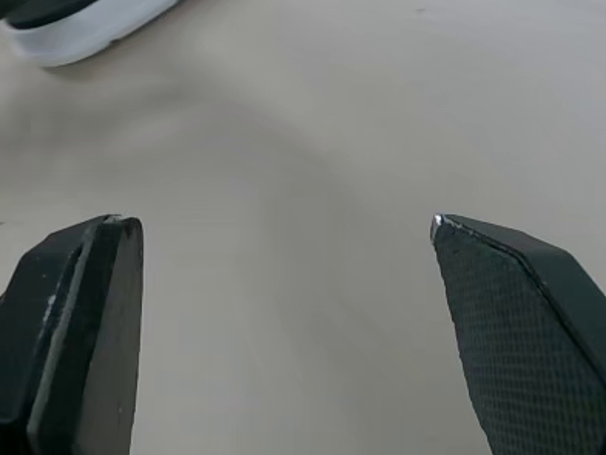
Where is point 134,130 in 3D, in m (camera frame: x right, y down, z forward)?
(-0.071, -0.041, 0.248)

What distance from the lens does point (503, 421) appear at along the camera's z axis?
0.084m

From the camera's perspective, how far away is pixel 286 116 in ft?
0.751

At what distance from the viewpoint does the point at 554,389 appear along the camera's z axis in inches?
2.82

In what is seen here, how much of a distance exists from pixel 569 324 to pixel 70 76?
0.275 meters

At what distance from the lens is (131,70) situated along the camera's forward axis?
0.277 metres

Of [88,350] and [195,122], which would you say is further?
[195,122]

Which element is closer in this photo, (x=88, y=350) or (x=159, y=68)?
(x=88, y=350)

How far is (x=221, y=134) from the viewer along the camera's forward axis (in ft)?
0.762

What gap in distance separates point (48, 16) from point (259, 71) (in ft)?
0.375

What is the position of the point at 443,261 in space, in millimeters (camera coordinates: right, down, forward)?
(23, 5, 104)

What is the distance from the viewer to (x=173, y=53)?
27.8 centimetres

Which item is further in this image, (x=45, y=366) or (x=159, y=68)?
(x=159, y=68)

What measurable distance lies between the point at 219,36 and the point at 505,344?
22.9 cm

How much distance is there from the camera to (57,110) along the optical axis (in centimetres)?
27.2

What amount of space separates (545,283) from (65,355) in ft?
0.177

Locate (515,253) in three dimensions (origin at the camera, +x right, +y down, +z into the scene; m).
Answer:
(0.027, 0.003, 0.081)

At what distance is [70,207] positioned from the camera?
0.228 metres

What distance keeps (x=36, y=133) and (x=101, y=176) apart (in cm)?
5.6

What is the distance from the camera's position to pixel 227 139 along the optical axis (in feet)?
0.752
